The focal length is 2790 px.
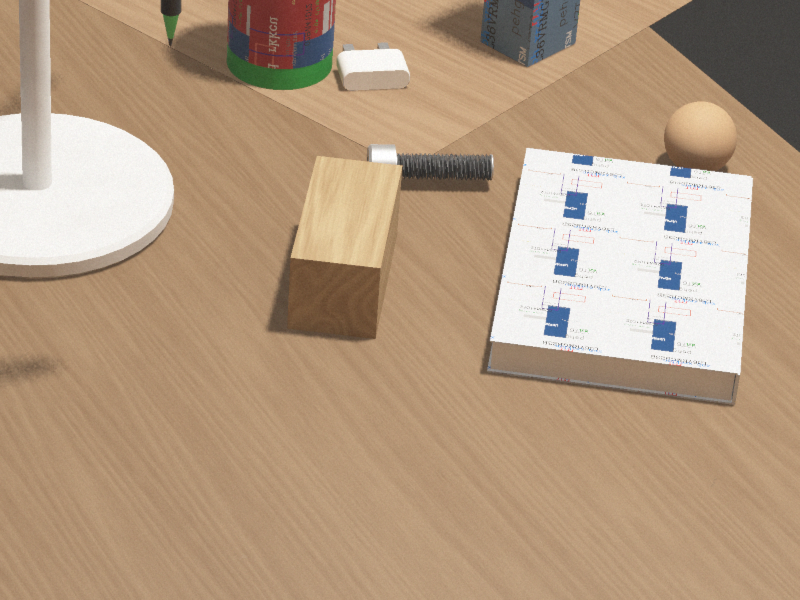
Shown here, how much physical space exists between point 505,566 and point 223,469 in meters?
0.154

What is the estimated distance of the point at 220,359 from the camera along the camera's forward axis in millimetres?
1472

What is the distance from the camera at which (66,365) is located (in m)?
1.460

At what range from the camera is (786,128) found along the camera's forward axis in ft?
9.637

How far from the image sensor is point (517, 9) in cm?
172.0

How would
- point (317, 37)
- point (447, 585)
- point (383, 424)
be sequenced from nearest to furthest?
1. point (447, 585)
2. point (383, 424)
3. point (317, 37)

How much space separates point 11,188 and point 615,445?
38.0 cm

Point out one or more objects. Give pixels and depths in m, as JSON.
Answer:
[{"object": "book", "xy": [625, 277], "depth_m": 1.520}, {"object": "ball", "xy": [700, 137], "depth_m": 1.619}]

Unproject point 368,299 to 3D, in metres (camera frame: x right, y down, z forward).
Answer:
(-0.017, 0.000, 1.481)

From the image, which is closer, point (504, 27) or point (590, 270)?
point (590, 270)

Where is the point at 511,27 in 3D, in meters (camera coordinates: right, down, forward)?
(0.069, -0.169, 1.730)

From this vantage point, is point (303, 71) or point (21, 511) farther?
point (303, 71)

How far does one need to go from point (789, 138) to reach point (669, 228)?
139.0 centimetres

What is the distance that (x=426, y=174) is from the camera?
1611 millimetres

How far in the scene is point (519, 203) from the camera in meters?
1.573

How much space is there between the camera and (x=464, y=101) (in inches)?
66.84

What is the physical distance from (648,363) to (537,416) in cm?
6.6

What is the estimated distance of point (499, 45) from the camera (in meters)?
1.745
